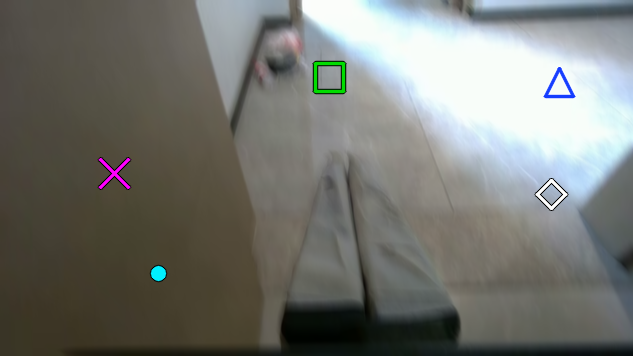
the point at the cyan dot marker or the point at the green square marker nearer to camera The point at the cyan dot marker is closest.
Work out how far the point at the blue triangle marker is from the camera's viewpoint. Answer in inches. Estimated at 59.8 inches.
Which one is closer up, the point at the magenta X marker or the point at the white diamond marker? The point at the magenta X marker, it seems.
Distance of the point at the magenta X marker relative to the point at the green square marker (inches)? The distance is about 57.9 inches.
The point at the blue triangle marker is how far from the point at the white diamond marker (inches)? The distance is about 31.8 inches.
